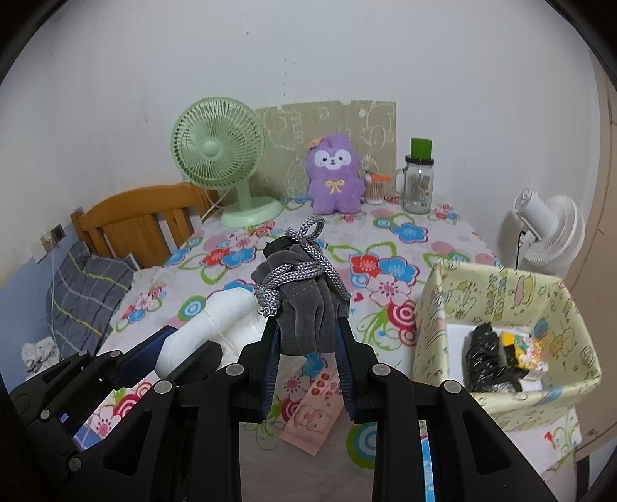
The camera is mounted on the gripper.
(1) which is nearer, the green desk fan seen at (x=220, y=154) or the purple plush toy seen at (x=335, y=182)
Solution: the green desk fan
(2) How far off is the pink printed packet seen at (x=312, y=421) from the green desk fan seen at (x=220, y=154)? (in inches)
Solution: around 19.0 inches
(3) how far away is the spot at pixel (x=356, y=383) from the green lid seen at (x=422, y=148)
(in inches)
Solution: around 21.8 inches
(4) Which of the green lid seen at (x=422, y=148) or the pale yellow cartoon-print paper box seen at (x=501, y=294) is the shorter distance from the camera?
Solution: the pale yellow cartoon-print paper box
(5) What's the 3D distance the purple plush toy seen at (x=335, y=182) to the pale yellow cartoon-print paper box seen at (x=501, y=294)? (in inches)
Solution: around 17.3 inches
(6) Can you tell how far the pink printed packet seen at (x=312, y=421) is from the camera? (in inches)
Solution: around 7.6 inches
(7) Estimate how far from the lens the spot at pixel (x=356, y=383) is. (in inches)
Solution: around 2.9 inches
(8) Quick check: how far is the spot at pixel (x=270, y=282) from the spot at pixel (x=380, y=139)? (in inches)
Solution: around 24.9 inches
